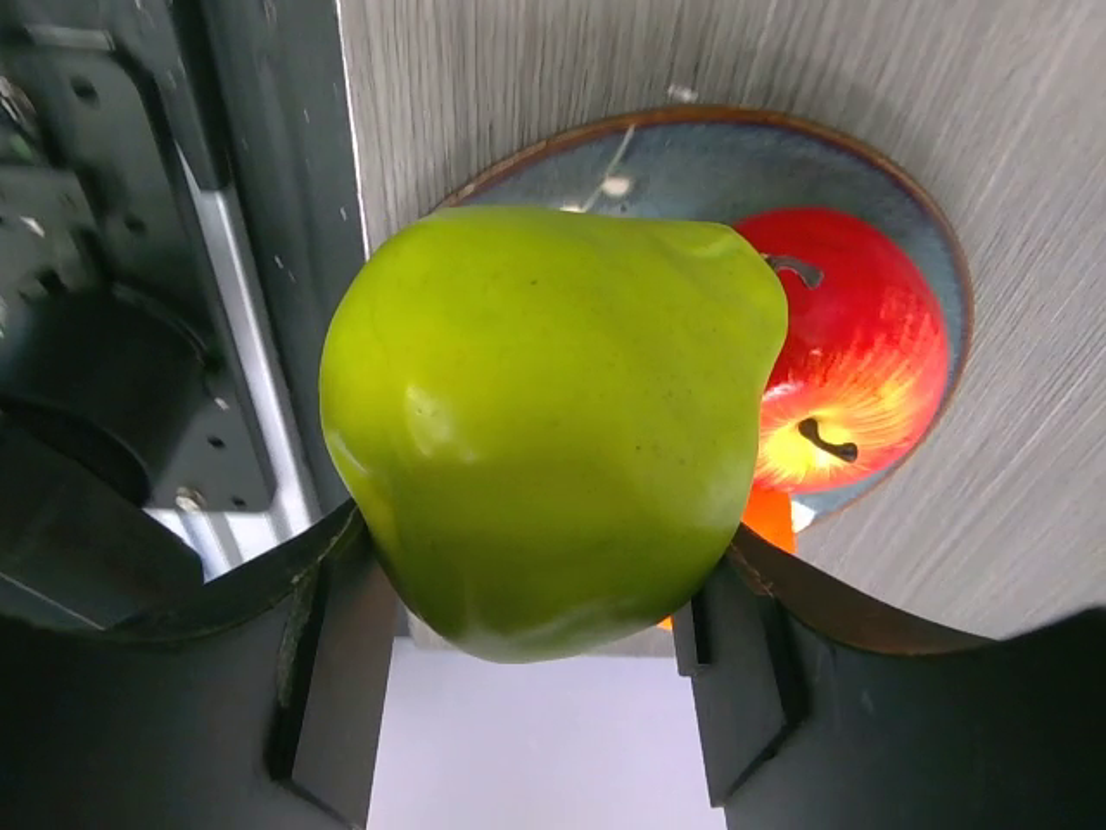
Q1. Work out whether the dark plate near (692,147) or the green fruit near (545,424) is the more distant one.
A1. My answer is the dark plate.

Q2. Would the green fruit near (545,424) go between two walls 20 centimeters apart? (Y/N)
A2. Y

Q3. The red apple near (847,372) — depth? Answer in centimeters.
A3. Somewhere near 16.4 centimeters.

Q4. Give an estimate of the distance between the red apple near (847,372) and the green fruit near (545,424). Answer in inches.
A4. It's about 4.2 inches.

